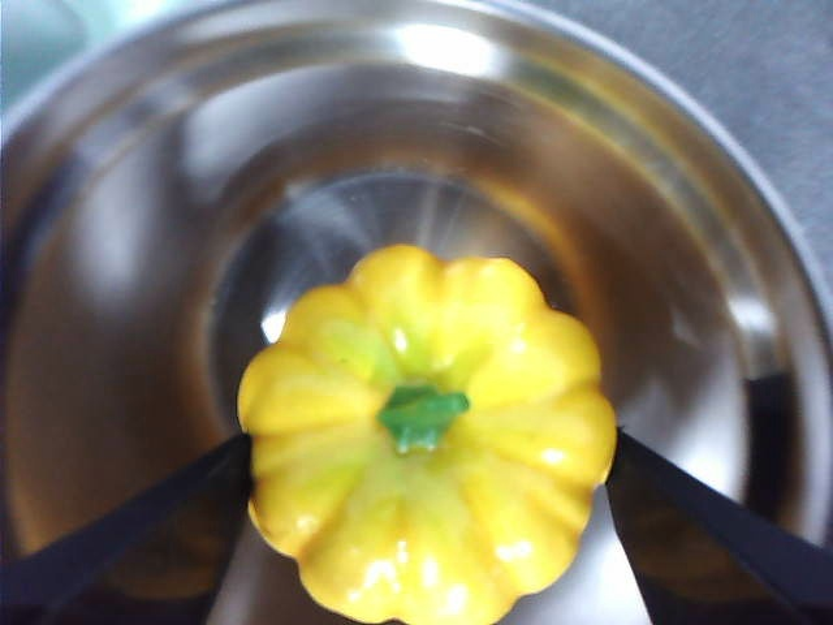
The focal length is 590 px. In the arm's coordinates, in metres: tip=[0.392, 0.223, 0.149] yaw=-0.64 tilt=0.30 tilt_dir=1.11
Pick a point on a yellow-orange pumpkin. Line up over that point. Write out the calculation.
Yellow-orange pumpkin: pixel (423, 430)
Spot straight below the gripper: (431, 451)
Error right in the picture ≈ 0.000 m
Error up in the picture ≈ 0.012 m
Picture right, in the arm's axes = (cos(yaw), sin(yaw)) = (cos(-0.64), sin(-0.64)) = (0.802, -0.597)
Picture up, in the arm's axes = (-sin(yaw), cos(yaw)) = (0.597, 0.802)
Move = error right × picture right + error up × picture up = 0.000 × (0.802, -0.597) + 0.012 × (0.597, 0.802) = (0.007, 0.010) m
New position = tip + move = (0.392, 0.223) + (0.007, 0.010) = (0.399, 0.233) m
Length of the move = √(0.007² + 0.010²) = 0.012 m
Lined up already (within 0.02 m)? 0.012 < 0.02, so yes
